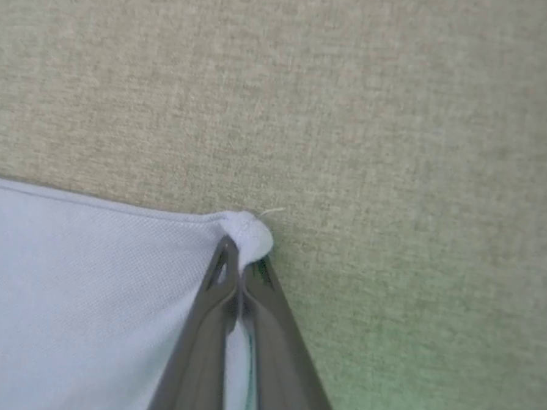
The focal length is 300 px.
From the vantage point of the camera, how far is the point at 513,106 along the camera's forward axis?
97 mm

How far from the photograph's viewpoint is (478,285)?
0.293ft

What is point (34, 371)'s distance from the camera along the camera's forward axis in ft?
0.30

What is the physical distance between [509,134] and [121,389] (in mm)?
144

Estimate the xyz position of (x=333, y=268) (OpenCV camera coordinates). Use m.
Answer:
(0.018, 0.019, 0.091)

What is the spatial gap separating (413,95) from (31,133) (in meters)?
0.13

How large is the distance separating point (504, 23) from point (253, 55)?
79 millimetres

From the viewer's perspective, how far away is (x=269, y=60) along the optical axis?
0.338ft

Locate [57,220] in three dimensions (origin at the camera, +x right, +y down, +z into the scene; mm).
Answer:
(-76, 5, 99)

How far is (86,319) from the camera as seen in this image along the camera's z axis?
3.67 inches

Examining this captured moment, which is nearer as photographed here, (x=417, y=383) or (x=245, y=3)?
(x=417, y=383)

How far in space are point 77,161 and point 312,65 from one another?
0.09 meters

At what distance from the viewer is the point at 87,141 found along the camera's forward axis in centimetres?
10.2

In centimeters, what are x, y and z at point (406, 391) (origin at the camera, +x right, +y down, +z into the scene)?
(3.9, 5.4, 8.6)

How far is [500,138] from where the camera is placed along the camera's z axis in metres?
0.10

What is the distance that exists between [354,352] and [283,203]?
0.05 metres

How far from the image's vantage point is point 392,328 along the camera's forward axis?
0.291 feet

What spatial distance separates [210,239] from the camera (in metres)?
0.09

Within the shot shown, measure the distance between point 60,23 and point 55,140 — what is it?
0.156 feet
